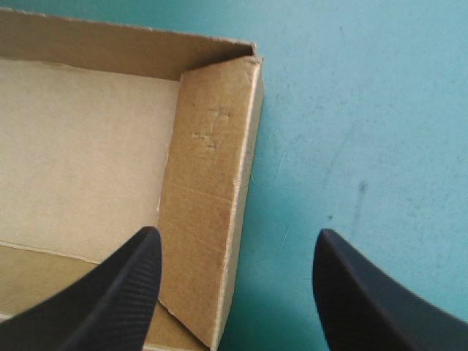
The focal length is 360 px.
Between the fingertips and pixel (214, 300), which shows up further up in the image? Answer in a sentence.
The fingertips are further up in the image.

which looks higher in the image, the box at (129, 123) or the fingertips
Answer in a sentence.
The box at (129, 123) is higher in the image.

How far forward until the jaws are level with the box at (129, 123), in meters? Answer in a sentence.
The remaining forward travel before the fingers are even with the box at (129, 123) is 0.217 meters.

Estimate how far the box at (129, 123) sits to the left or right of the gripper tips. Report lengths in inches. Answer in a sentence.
Seen from the wrist camera, the box at (129, 123) is offset from the fingertips by 3.8 inches to the left.

